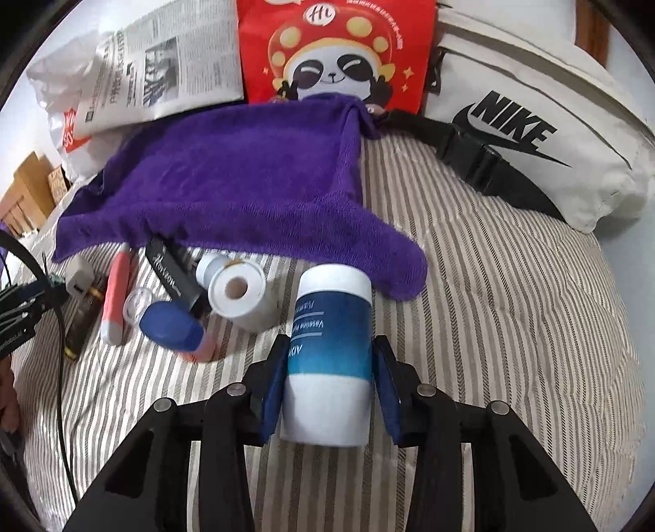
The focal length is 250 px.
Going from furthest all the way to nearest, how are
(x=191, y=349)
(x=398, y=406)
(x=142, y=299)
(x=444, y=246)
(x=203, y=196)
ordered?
(x=203, y=196)
(x=444, y=246)
(x=142, y=299)
(x=191, y=349)
(x=398, y=406)

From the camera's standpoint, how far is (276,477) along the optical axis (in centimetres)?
8.8

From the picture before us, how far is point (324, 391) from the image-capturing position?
8.2cm

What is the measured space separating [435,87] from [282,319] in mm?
304

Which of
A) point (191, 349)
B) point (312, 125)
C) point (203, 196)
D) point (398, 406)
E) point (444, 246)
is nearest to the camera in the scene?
point (398, 406)

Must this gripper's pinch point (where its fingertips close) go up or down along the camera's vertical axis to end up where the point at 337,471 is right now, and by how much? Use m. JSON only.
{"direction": "down", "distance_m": 0.051}

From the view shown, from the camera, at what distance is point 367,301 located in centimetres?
10.8

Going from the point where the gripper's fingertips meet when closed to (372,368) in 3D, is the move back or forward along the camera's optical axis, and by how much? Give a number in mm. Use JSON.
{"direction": "back", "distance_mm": 32}

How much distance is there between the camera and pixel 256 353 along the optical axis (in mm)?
124

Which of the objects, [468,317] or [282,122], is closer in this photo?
[468,317]

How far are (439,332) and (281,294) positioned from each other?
9.2 cm

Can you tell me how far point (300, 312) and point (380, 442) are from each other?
0.233ft

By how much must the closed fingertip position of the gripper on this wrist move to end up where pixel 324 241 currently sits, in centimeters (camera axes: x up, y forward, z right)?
(5.7, 1.0, -0.5)

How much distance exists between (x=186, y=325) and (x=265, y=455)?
0.071 metres

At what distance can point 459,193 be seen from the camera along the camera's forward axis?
202 mm

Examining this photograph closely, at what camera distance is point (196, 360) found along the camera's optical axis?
0.375 feet

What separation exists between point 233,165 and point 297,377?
216 millimetres

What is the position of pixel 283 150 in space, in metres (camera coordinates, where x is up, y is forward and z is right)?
(0.129, 0.229, -0.050)

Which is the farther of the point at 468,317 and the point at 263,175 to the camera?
the point at 263,175

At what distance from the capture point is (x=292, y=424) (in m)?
0.081

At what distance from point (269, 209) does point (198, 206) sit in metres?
0.047

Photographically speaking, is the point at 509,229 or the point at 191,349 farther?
the point at 509,229

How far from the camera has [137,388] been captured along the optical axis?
106mm

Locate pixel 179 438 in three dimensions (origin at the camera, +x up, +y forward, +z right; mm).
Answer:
(-49, 55, -47)

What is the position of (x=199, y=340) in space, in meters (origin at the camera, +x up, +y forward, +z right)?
(-0.028, 0.102, -0.061)

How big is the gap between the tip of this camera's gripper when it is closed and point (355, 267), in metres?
0.047

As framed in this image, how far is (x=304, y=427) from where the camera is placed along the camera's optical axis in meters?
0.077
